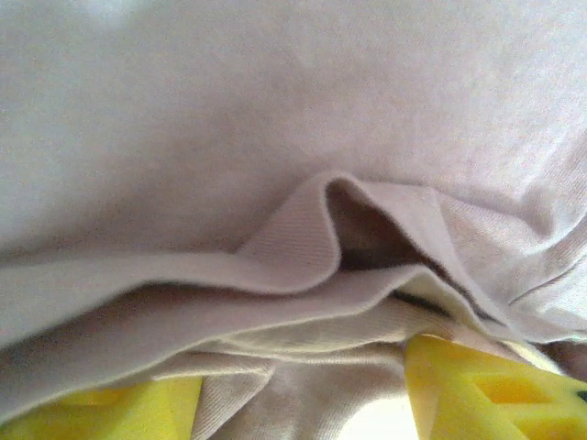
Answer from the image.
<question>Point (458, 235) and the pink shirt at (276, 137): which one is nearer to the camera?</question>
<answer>The pink shirt at (276, 137).</answer>
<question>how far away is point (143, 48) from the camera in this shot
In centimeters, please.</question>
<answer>Approx. 6.7 centimeters.</answer>
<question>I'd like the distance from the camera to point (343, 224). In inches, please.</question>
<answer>Approx. 3.3 inches.</answer>
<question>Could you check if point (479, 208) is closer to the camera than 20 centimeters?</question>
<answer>Yes.</answer>
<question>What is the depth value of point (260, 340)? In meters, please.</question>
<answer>Approx. 0.070 meters.</answer>
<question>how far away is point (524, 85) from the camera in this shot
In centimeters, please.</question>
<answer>Approx. 9.4 centimeters.</answer>
